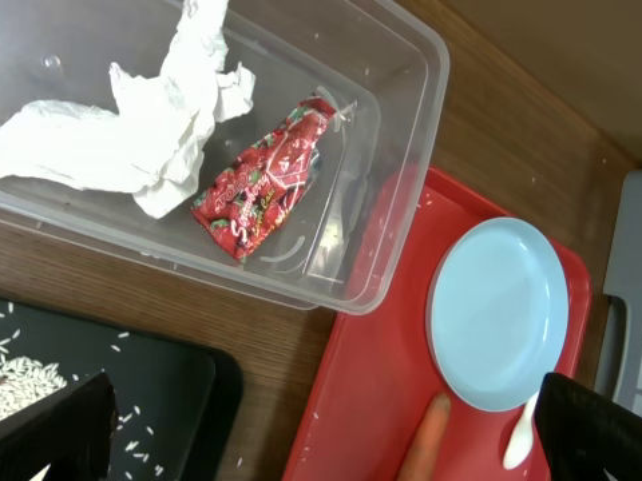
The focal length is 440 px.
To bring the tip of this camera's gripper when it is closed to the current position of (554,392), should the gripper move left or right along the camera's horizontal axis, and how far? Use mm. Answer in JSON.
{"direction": "right", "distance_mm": 47}

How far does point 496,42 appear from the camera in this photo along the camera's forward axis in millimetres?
434

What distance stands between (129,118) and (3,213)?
0.312ft

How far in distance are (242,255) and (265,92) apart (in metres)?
0.123

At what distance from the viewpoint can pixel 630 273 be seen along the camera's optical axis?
0.488m

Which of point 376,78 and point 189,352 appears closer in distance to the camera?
point 189,352

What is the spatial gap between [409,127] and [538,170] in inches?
9.89

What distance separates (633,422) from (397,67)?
0.927 feet

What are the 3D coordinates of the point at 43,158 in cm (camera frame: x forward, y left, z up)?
(24.8, 15.8, 4.7)

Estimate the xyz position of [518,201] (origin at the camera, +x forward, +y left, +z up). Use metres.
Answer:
(0.447, -0.206, 0.041)

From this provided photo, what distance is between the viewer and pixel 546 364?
1.463 ft

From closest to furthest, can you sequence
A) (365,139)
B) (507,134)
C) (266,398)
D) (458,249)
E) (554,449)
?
1. (554,449)
2. (266,398)
3. (365,139)
4. (458,249)
5. (507,134)

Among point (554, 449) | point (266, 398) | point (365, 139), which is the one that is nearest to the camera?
point (554, 449)

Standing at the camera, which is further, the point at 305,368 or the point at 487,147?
the point at 487,147

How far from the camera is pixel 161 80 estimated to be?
0.245 meters

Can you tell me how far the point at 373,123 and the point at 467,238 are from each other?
0.460ft

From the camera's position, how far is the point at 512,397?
0.422m

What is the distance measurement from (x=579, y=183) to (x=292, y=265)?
0.367 metres

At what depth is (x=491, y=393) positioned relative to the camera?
418 millimetres

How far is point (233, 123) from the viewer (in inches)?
12.35

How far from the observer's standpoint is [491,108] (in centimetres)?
43.3

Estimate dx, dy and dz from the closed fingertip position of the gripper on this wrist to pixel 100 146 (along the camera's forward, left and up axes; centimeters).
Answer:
(15.8, 12.8, 8.9)

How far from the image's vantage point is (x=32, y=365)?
0.262m

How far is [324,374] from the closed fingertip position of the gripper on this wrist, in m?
0.263

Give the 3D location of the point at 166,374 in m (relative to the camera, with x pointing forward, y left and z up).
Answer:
(0.296, 0.105, -0.091)

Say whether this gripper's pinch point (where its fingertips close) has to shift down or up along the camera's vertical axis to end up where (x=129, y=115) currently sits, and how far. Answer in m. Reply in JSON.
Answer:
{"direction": "up", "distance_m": 0.107}

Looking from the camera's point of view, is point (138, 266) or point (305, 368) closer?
point (138, 266)
